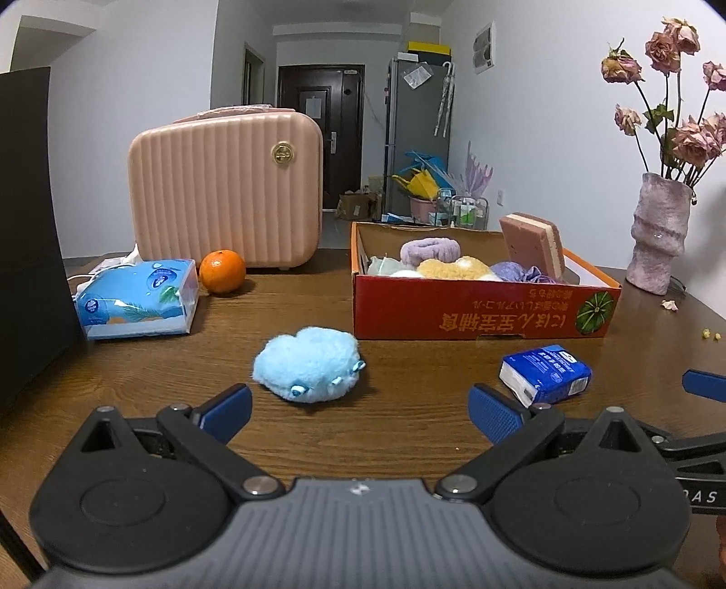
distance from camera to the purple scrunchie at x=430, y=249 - 46.2 cm
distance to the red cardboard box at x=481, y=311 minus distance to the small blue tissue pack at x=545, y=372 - 7.6 cm
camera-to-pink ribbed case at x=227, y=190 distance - 43.2 cm
